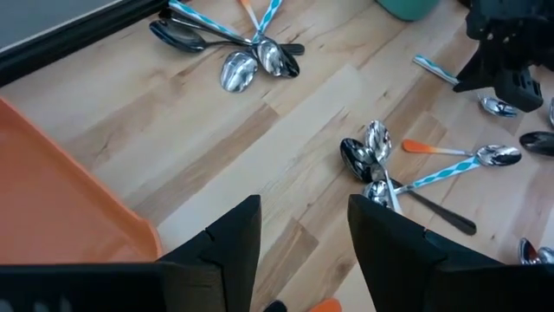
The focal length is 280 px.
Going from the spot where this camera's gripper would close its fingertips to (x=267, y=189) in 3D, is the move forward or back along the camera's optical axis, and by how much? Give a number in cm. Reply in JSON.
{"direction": "forward", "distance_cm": 20.6}

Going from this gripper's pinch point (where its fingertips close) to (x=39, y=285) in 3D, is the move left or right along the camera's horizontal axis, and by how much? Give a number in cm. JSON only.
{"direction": "left", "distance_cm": 4.1}

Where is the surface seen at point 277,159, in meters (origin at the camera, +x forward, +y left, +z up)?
(0.332, 0.003, -0.001)

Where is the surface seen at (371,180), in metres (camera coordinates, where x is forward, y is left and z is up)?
(0.339, -0.111, -0.026)

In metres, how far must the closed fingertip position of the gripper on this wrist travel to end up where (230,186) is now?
0.209

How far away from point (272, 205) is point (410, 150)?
0.207 meters

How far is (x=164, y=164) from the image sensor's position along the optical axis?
0.991ft

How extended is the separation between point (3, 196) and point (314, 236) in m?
0.301

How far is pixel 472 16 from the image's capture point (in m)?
0.349

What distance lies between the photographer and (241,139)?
13.13 inches

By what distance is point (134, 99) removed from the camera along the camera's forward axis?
32.4 centimetres

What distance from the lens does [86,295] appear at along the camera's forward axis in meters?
0.036

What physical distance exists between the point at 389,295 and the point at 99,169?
11.90 inches

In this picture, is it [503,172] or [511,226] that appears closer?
[511,226]

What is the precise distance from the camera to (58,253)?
24.7 cm

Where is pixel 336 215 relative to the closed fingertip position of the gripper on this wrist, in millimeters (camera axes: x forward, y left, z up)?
(211, -54, -46)

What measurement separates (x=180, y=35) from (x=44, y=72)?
6.16 inches

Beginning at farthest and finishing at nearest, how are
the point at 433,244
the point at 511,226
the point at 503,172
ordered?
1. the point at 503,172
2. the point at 511,226
3. the point at 433,244

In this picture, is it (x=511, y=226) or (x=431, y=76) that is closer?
(x=511, y=226)

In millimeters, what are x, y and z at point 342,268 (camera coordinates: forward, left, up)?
(300, -67, -117)

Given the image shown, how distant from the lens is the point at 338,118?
0.376 m

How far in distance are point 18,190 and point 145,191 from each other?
0.362 ft

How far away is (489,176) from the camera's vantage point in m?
0.392

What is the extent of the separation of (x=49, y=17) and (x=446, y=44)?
589 millimetres

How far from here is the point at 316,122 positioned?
36.5 centimetres

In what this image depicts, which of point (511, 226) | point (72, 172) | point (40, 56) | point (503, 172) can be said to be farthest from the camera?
point (503, 172)
